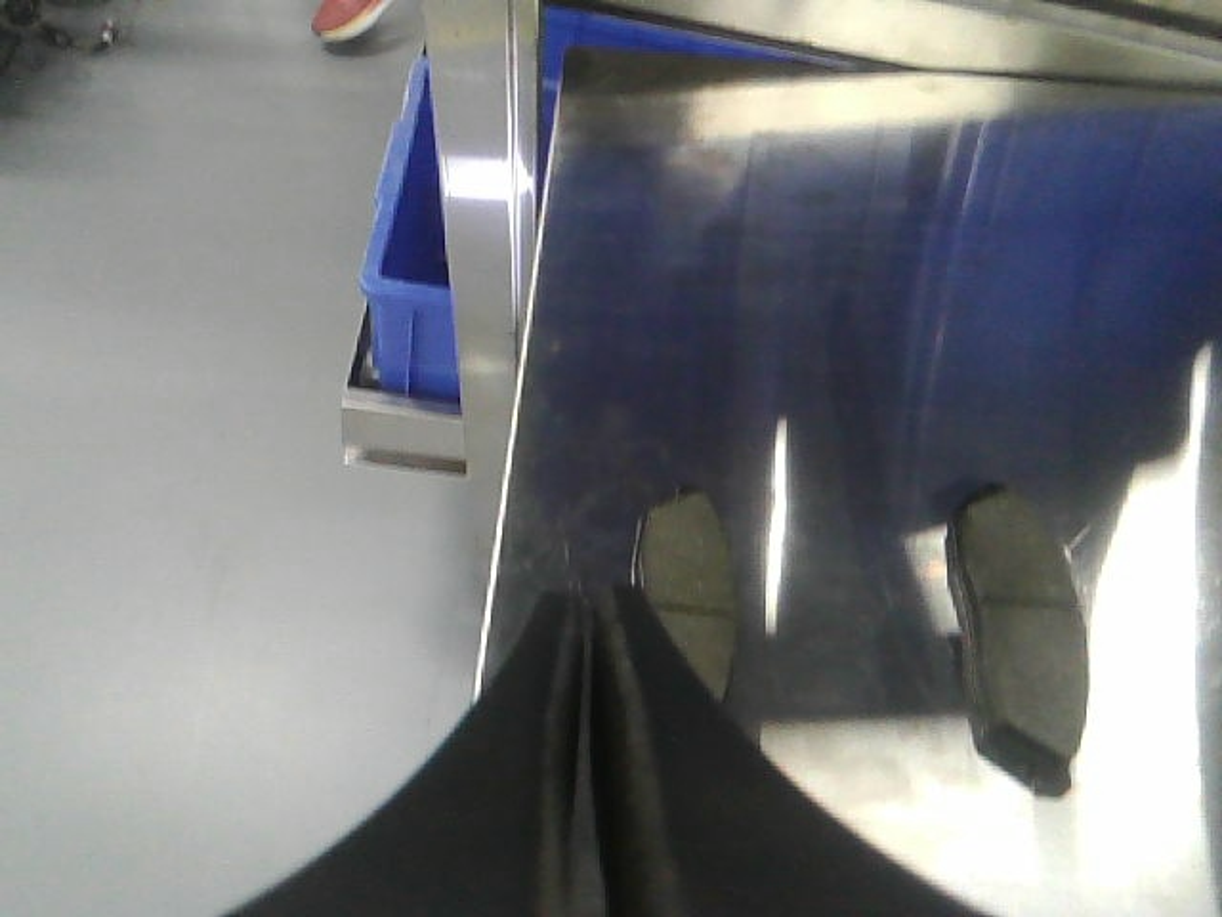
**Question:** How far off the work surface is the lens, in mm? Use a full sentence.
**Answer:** The camera is 299 mm above the work surface.

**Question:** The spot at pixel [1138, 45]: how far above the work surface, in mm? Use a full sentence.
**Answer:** The spot at pixel [1138, 45] is 20 mm above the work surface.

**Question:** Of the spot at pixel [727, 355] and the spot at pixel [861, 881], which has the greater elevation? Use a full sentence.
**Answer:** The one that's higher is the spot at pixel [861, 881].

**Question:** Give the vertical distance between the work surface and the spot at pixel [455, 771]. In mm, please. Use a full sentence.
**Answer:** Measured up from the work surface, the spot at pixel [455, 771] is at 220 mm.

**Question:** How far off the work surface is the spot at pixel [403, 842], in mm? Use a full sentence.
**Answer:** The spot at pixel [403, 842] is 228 mm above the work surface.

